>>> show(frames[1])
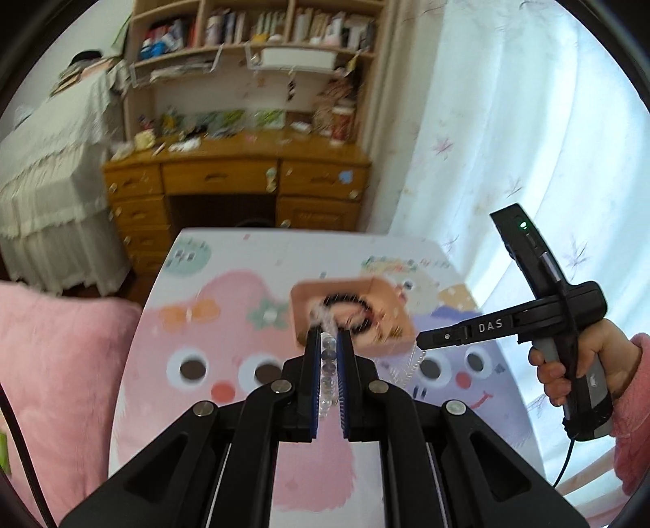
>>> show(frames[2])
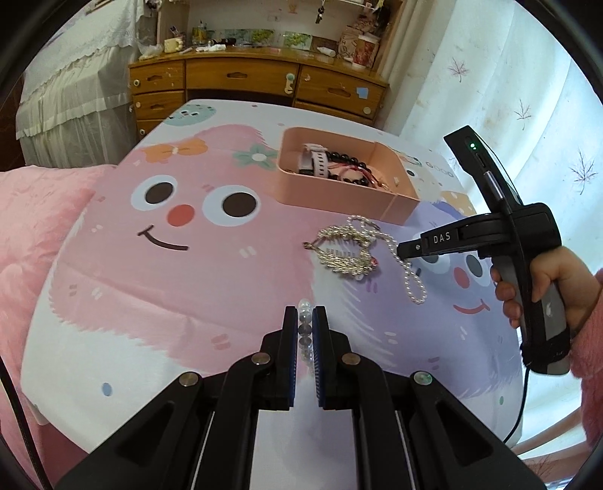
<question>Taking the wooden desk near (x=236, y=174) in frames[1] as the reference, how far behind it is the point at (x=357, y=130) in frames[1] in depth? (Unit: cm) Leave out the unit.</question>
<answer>20</answer>
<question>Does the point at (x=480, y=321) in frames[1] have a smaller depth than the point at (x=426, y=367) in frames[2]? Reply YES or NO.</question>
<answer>YES</answer>
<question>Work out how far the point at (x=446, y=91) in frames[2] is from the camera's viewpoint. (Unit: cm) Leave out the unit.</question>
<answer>39</answer>
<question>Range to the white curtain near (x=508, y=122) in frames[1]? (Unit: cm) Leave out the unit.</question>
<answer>32</answer>
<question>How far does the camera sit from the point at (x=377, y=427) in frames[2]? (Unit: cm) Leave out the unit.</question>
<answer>4</answer>
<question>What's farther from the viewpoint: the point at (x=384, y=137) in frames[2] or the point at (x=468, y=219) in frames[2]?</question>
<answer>point at (x=384, y=137) in frames[2]</answer>
